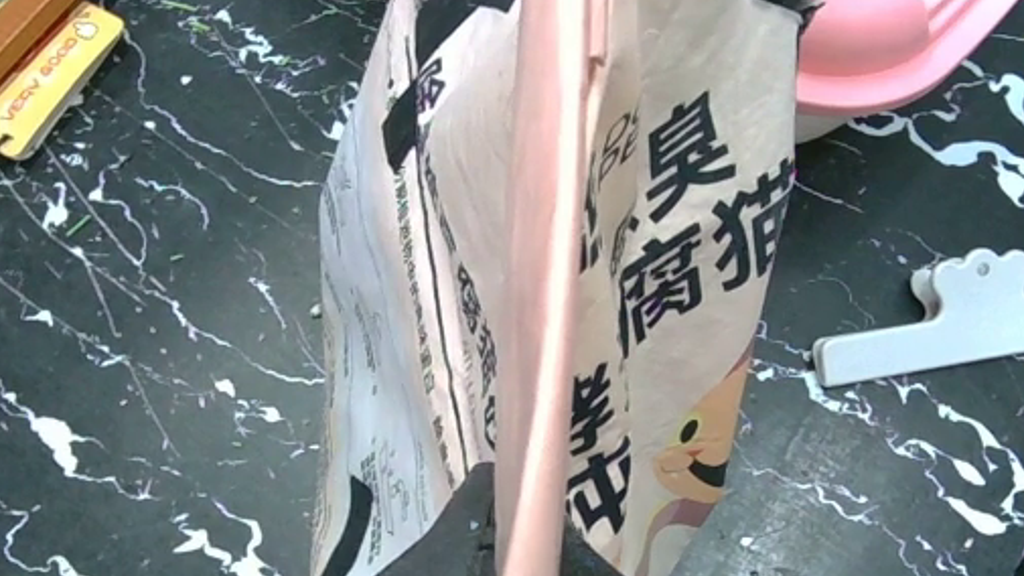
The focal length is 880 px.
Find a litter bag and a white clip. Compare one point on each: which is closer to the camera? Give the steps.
Litter bag: pixel (680, 69), depth ≈ 16.9 cm
White clip: pixel (984, 323), depth ≈ 36.9 cm
Depths: 16.9 < 36.9
Answer: litter bag
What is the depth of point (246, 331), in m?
0.36
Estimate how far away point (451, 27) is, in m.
0.18
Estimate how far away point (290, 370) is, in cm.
35.9
